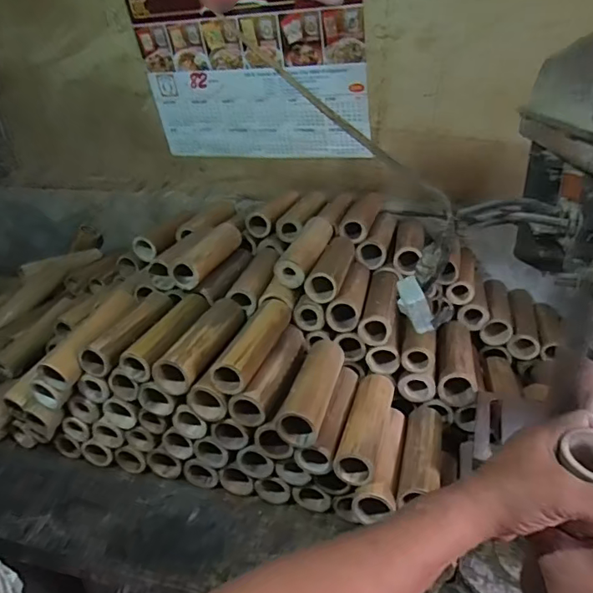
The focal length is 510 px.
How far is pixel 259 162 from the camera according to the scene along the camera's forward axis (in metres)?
1.11

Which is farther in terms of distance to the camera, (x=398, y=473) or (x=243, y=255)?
(x=243, y=255)

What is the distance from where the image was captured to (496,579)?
581 millimetres

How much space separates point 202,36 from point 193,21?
1.19 inches

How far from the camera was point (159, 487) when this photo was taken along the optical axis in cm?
77.7

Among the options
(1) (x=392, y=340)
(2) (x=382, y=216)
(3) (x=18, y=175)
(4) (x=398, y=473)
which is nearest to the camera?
(4) (x=398, y=473)

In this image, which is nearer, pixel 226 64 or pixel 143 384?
pixel 143 384

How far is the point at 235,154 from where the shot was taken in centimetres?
112.4

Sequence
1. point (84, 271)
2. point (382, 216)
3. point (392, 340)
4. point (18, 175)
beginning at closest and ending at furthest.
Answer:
point (392, 340), point (382, 216), point (84, 271), point (18, 175)

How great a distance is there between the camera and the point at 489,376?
867mm

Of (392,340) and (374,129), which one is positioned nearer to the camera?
(392,340)

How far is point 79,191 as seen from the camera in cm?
133.1

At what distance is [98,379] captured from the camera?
0.73 meters

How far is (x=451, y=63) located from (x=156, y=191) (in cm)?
73.3

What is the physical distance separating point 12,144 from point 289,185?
2.390ft

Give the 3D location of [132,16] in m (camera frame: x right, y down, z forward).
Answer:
(-0.319, -0.545, 0.988)

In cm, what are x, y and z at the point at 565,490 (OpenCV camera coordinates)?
(19.0, 13.7, 36.0)

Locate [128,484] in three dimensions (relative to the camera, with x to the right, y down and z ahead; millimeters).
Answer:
(-258, 288, 781)

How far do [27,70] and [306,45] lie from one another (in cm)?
70.6

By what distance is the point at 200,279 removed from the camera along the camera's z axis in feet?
2.68

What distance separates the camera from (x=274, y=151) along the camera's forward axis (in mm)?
1079

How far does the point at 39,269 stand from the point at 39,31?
0.52 metres

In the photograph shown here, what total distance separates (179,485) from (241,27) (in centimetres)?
80.0
